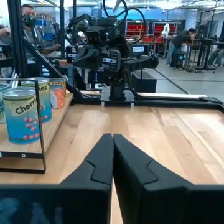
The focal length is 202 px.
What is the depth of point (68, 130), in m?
0.55
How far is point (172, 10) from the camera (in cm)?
520.8
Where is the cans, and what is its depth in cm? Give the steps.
Pixel: (22, 116)
Endpoints: (5, 116), (37, 111)
Apparent size = √((37 − 5)² + (116 − 111)²) = 32 px
Physical size ≈ 5.9 cm
Depth = focal length × physical size / apparent size = 202 × 5.9 / 32 = 37.2 cm
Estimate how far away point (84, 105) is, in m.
0.75
